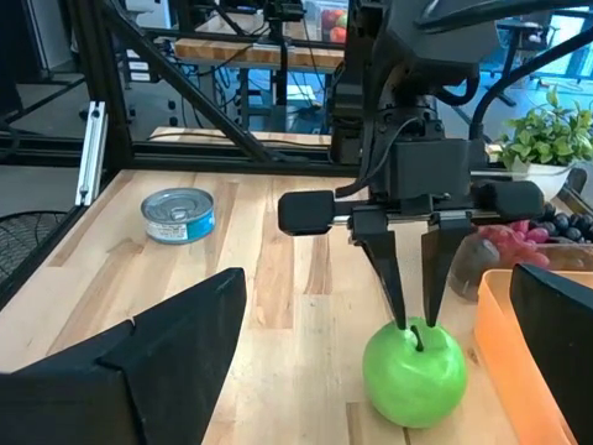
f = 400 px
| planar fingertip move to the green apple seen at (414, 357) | Right: 1.4in and down: 5.6in. |
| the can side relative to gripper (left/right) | Left. |
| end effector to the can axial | 14.5in. |
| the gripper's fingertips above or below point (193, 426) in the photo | Above. |
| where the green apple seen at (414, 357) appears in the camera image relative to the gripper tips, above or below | Below. |
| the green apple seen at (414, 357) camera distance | 11.5in. |
